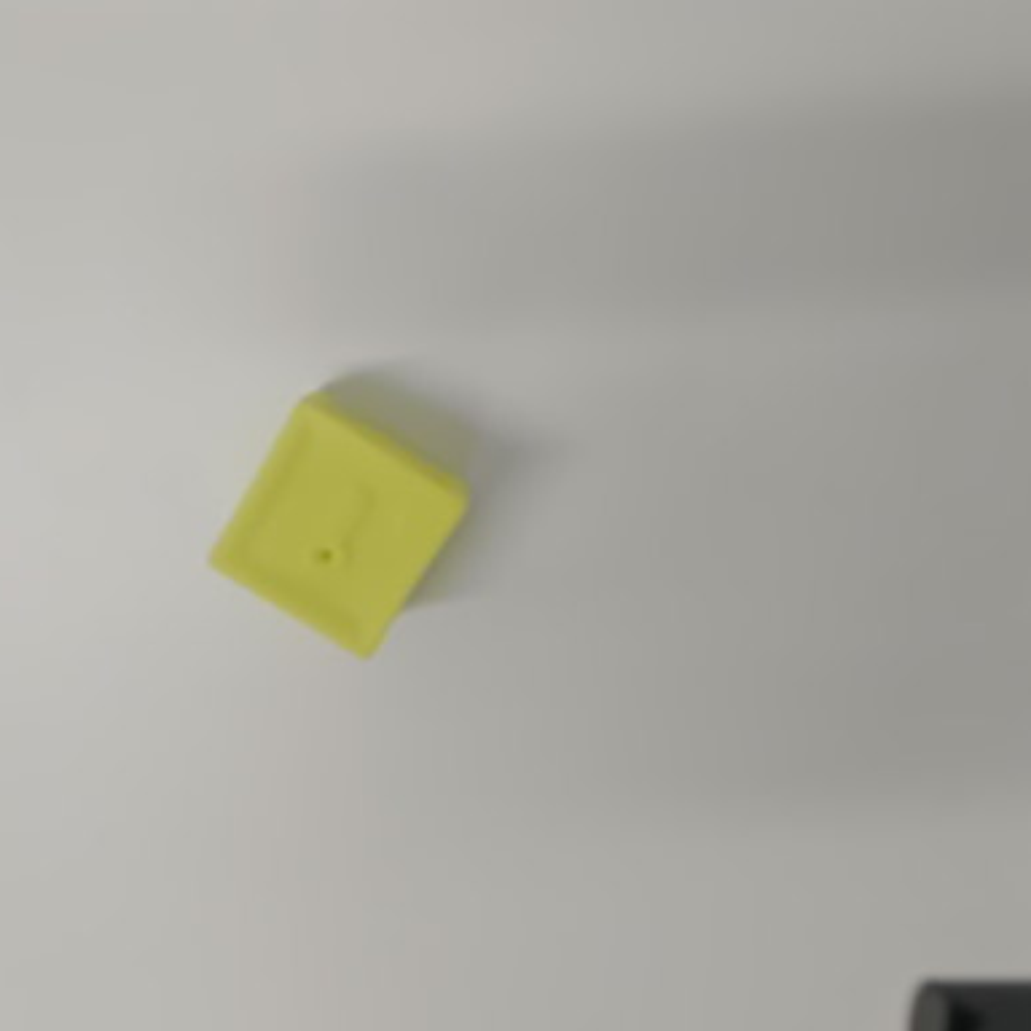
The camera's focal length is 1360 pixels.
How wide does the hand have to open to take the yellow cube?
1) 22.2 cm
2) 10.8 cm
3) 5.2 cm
3) 5.2 cm
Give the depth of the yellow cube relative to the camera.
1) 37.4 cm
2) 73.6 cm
1) 37.4 cm
